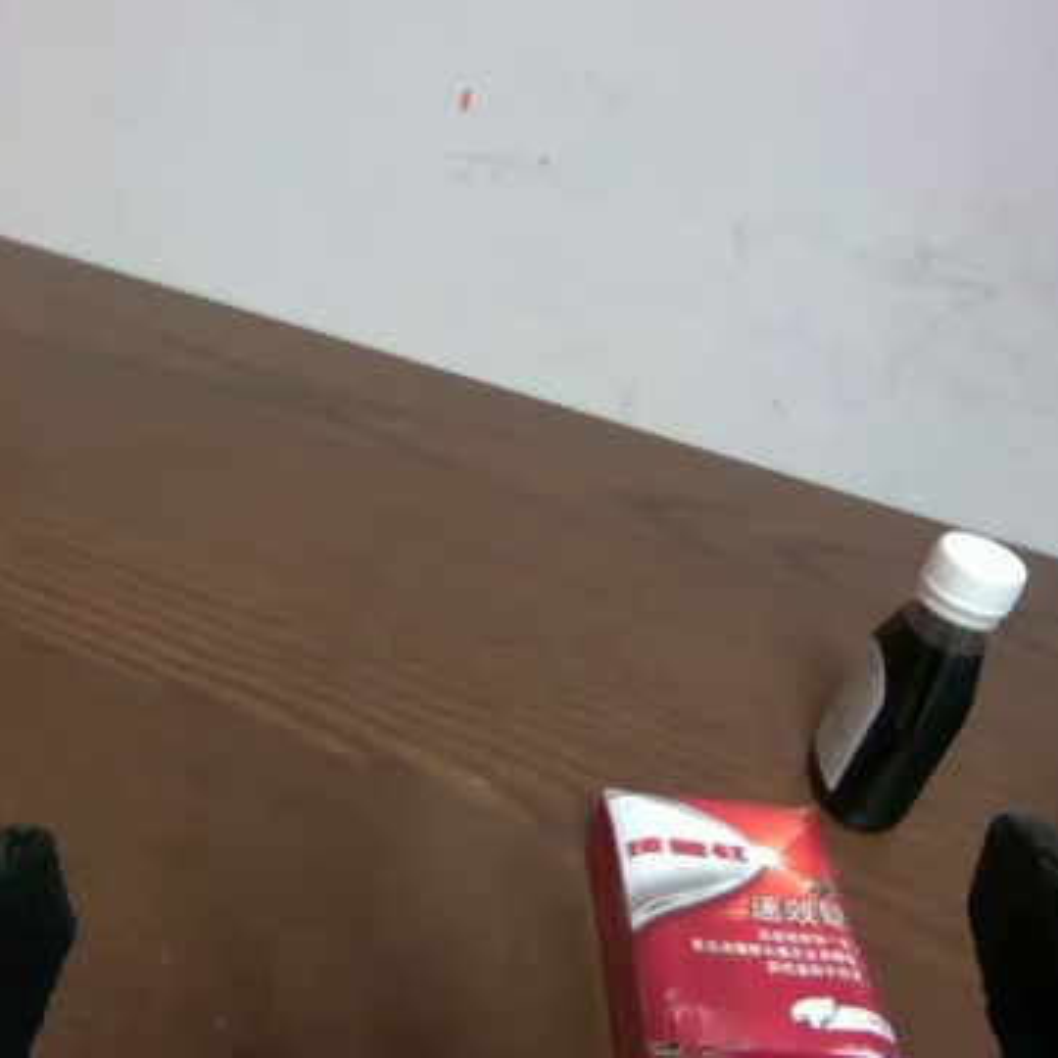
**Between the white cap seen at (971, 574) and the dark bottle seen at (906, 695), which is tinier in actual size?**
the white cap

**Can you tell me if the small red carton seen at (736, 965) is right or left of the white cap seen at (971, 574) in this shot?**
left

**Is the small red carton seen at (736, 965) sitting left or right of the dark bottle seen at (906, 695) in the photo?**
left

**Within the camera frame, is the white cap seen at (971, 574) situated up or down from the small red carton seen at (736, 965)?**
up

